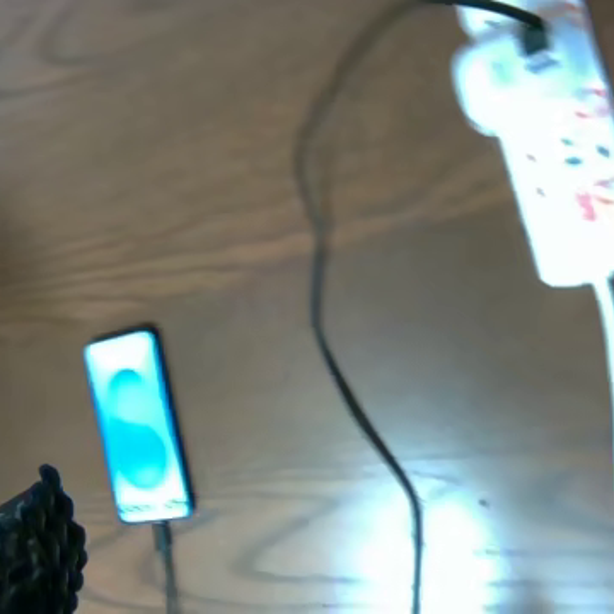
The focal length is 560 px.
Compared with the jaws, the phone at (125, 359) is off to the left.
Moving straight along its axis, the tool tip reaches the level of the phone at (125, 359) after 0.330 m.
